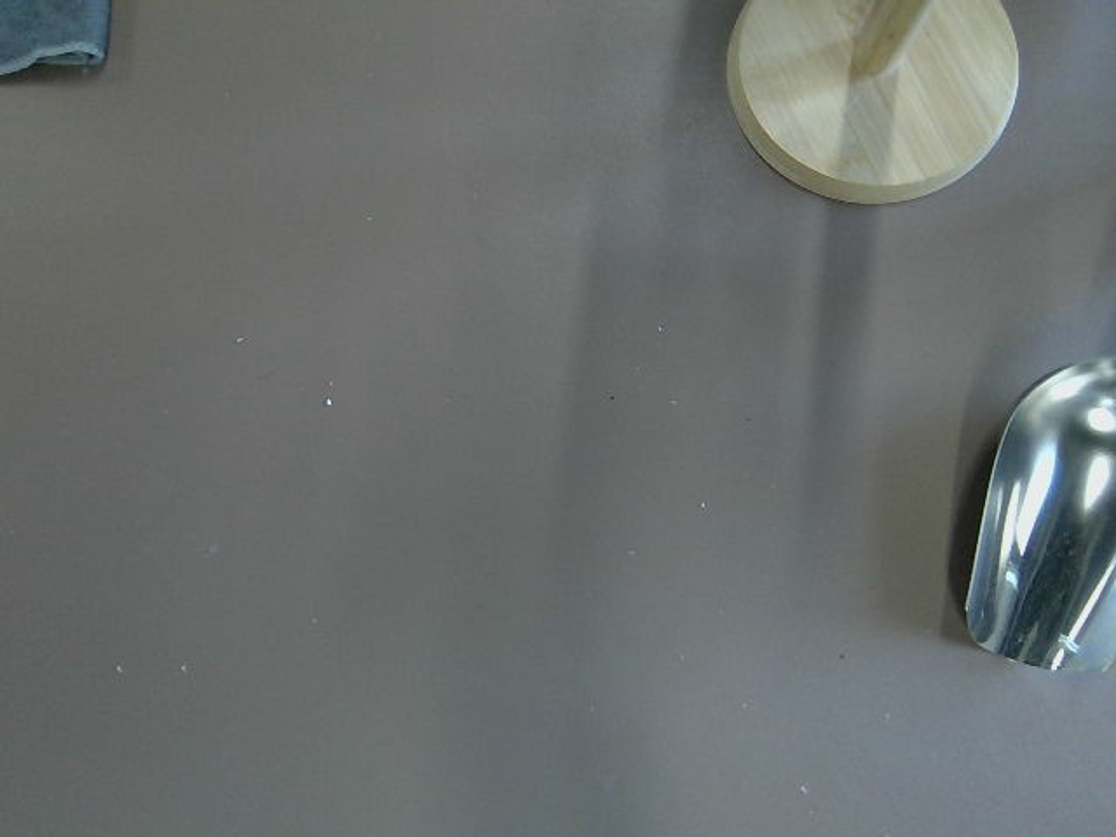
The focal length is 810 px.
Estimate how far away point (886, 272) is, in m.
0.414
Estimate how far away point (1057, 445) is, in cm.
36.9
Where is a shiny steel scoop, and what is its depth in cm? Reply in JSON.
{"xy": [1040, 609], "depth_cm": 36.9}
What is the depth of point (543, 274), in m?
0.427
